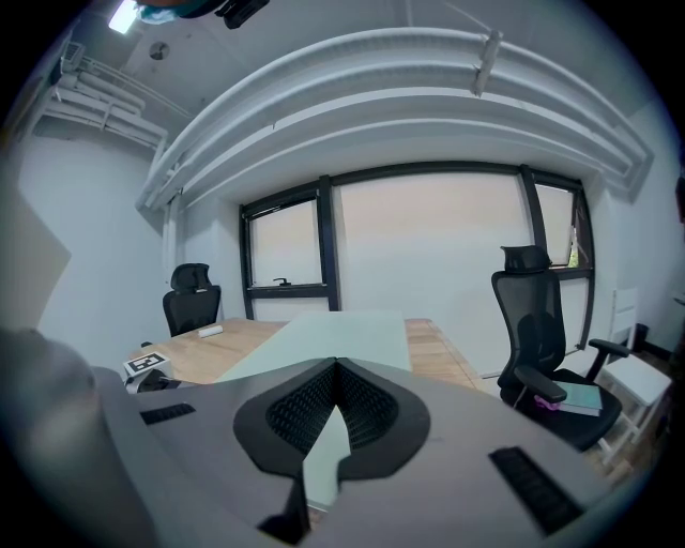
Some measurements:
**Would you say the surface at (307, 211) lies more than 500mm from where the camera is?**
Yes

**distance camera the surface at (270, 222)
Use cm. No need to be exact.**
129

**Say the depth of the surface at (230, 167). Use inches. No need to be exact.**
40

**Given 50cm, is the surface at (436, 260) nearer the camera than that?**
No

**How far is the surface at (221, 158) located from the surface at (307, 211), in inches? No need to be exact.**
33

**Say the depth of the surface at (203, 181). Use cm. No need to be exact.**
109

